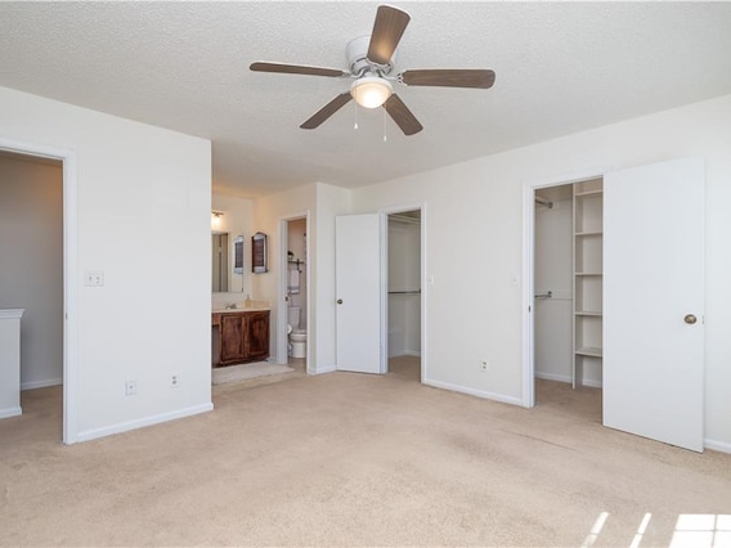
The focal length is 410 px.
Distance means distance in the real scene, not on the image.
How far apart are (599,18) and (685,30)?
19.0 inches

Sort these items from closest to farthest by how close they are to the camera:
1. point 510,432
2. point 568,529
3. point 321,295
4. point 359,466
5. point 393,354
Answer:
point 568,529
point 359,466
point 510,432
point 321,295
point 393,354

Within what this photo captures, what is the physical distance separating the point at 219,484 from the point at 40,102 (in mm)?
2783

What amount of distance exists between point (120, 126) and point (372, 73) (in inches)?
87.4

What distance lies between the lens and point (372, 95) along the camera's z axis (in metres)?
2.07

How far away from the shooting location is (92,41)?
6.98 feet

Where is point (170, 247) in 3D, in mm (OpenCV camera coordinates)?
(-1627, -219, 3452)

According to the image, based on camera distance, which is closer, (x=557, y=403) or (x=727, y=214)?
(x=727, y=214)

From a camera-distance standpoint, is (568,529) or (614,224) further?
(614,224)

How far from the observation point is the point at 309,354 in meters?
5.22

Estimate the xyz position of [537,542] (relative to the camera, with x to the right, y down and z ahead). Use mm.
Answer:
(759, 1186, 1833)

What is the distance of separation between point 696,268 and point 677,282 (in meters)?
0.14

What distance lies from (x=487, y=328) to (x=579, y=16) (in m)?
2.77

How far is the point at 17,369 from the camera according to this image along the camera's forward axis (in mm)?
3538

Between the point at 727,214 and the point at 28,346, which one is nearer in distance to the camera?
the point at 727,214

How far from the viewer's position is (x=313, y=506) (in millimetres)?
2114

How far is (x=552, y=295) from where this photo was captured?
4906mm

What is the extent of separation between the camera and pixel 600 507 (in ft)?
6.93

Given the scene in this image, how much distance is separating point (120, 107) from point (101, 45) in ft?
2.90

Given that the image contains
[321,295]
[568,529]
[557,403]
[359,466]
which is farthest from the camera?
[321,295]

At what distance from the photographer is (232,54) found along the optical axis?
2.24 meters

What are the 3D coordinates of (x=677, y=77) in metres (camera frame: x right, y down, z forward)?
(1.89, -1.19, 2.51)

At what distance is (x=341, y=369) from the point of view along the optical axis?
5.27 m
